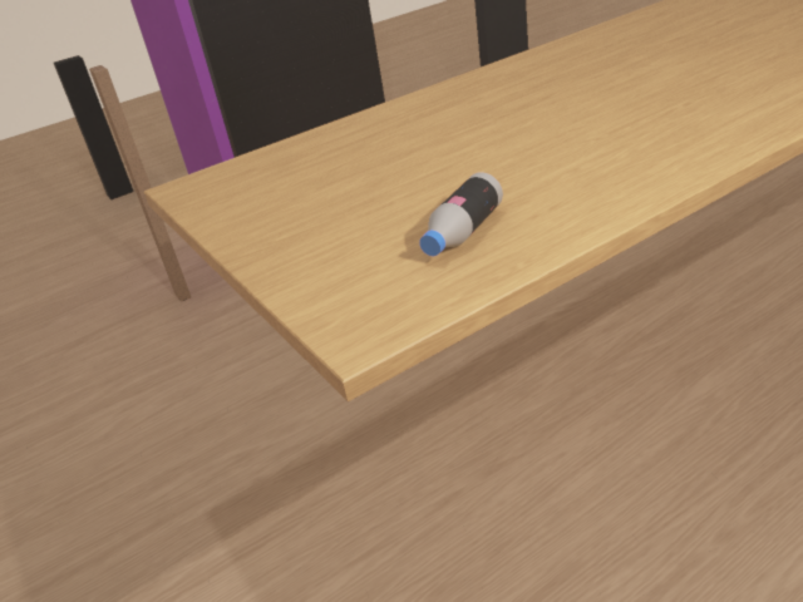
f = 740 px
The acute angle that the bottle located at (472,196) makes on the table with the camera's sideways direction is 59 degrees.
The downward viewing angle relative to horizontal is 33 degrees.
